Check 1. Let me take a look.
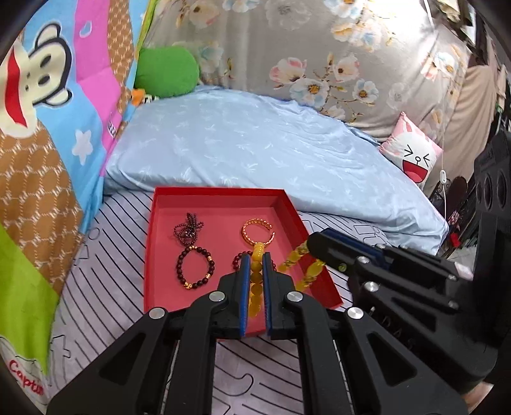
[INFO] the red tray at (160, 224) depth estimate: 11.9 in
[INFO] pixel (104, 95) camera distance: 10.8 in
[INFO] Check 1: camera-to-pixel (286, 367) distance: 7.4 in
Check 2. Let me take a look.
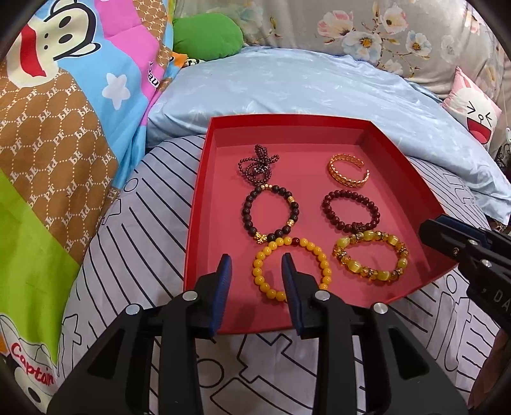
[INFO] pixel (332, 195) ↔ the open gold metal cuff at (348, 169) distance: 2.6 in
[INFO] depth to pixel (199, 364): 4.2 in
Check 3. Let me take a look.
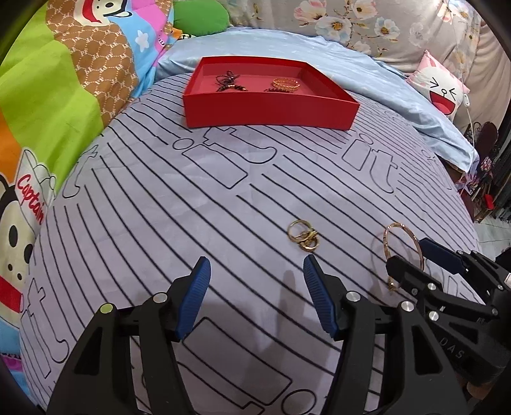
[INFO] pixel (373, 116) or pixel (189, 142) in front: pixel (189, 142)
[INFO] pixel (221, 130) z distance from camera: 9.2 in
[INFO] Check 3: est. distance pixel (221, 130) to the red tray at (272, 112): 2.7 in
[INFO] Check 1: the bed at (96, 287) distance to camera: 7.5 in
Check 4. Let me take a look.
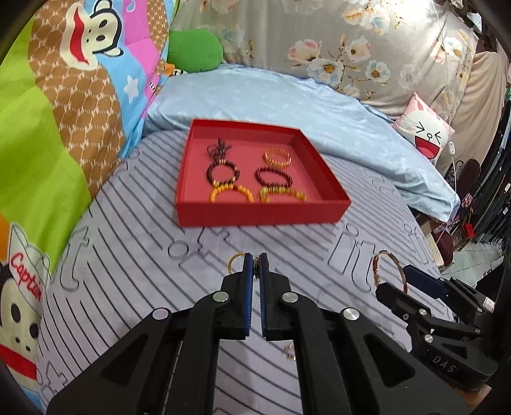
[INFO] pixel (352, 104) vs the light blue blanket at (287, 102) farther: pixel (352, 104)
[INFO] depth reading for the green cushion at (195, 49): 27.0 in
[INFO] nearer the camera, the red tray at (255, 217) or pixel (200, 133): the red tray at (255, 217)
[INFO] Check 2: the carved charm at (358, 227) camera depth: 6.9 in
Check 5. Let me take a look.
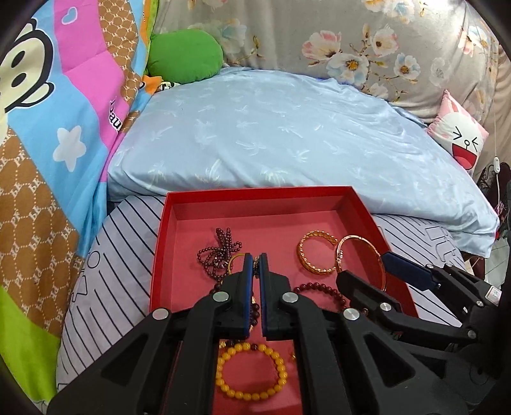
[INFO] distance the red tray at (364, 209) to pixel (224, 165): 7.8 in
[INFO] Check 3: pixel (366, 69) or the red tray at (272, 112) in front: the red tray at (272, 112)
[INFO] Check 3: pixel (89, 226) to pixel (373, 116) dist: 19.5 in
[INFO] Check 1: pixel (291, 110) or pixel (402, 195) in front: pixel (402, 195)
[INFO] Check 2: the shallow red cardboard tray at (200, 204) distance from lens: 6.1 in
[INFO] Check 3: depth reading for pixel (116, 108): 10.2 in
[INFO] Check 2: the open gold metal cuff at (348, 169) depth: 9.5 in
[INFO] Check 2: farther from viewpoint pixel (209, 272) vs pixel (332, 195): pixel (332, 195)
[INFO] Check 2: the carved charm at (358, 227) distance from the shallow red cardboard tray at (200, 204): 5.9 in
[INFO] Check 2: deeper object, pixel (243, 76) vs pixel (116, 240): pixel (243, 76)
